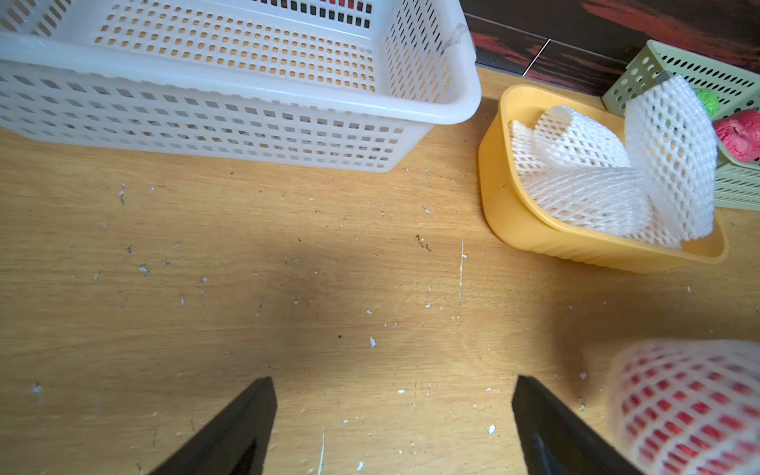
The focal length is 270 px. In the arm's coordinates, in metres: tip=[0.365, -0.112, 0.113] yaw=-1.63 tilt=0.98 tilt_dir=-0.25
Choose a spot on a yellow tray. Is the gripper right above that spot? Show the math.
Yellow tray: at (521, 223)
Going straight down, the gripper lands at: (347, 391)
Offset right in the image ≈ 0.139 m
Offset up in the image ≈ 0.123 m
Image right, in the arm's axes = (cos(yaw), sin(yaw)) = (cos(-1.63), sin(-1.63)) = (-0.059, -0.998)
Image up, in the arm's axes = (-sin(yaw), cos(yaw)) = (0.998, -0.059)
Move = offset right · image right + offset up · image up = 0.139 · (-0.059, -0.998) + 0.123 · (0.998, -0.059) = (0.115, -0.146) m
New position = tip + move = (0.365, -0.112) + (0.115, -0.146) = (0.480, -0.258) m
Distance to move = √(0.115² + (-0.146)²) = 0.186 m
Lined up (within 0.02 m)? 0.186 ≥ 0.02, so no
